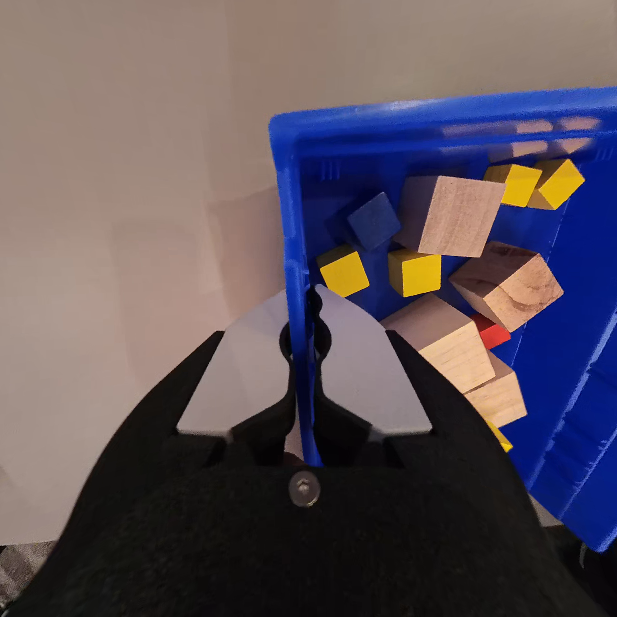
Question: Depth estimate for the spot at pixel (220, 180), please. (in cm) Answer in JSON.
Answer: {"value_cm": 16}

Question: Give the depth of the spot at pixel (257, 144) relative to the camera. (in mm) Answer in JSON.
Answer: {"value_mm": 149}

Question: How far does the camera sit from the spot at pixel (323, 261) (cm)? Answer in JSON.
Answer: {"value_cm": 16}

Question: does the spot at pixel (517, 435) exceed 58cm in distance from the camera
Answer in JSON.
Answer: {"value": false}

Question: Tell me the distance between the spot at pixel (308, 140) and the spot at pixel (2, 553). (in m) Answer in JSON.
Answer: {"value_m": 2.56}

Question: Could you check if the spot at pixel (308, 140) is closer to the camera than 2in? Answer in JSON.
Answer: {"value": false}

